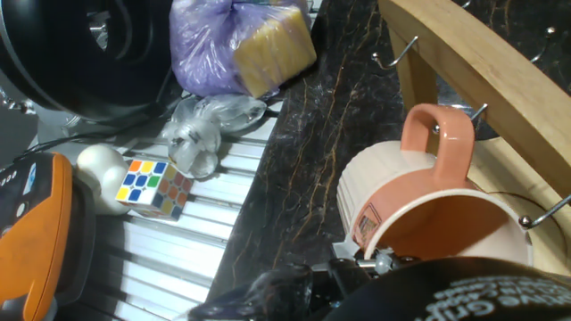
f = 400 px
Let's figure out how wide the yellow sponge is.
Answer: 10.1cm, roughly.
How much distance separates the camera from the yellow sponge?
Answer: Estimated at 49.4cm.
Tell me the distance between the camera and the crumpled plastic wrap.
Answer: Around 48.6cm.
